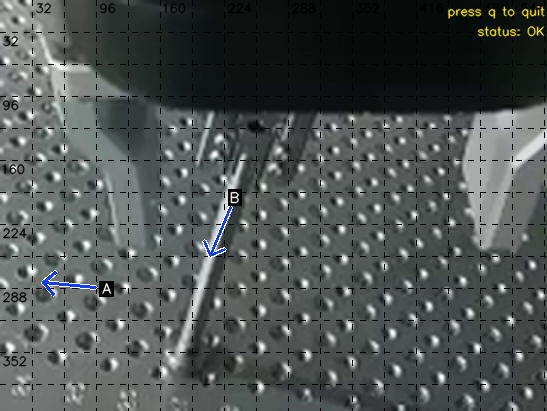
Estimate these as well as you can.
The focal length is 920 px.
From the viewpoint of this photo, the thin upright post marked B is 33 cm away.
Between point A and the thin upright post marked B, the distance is 9 cm.
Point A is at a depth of 38 cm.
